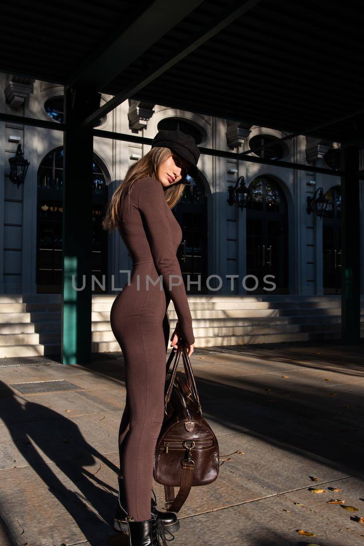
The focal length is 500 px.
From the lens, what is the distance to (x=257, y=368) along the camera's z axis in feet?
26.4

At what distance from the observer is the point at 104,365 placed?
26.7 ft

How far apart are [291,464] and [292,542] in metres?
1.20

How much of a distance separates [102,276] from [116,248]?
99cm

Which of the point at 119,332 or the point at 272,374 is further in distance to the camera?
the point at 272,374

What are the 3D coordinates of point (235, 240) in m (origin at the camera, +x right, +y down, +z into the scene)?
(1.87, -1.12, 17.73)

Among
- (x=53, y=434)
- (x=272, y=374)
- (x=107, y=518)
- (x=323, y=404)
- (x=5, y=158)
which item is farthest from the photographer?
(x=5, y=158)

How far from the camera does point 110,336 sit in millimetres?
10034

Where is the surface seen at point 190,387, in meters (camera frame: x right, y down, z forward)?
(0.04, 0.58, 2.55)

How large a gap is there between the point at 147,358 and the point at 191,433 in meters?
0.50

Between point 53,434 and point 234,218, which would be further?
point 234,218

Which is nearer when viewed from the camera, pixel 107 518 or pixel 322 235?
pixel 107 518

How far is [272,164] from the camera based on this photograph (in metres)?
9.17

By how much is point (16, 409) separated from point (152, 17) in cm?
462

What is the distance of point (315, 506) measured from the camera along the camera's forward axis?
298 centimetres

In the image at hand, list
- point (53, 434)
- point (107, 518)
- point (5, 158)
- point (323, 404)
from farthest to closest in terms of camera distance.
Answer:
1. point (5, 158)
2. point (323, 404)
3. point (53, 434)
4. point (107, 518)

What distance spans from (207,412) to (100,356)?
4.30 m

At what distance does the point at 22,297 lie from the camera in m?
11.3

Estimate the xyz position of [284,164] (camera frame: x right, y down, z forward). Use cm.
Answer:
(192, -203, 956)

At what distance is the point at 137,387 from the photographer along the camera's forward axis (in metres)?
2.25

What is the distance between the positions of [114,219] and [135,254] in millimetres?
267

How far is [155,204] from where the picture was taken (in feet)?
7.32

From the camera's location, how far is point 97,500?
3.02m
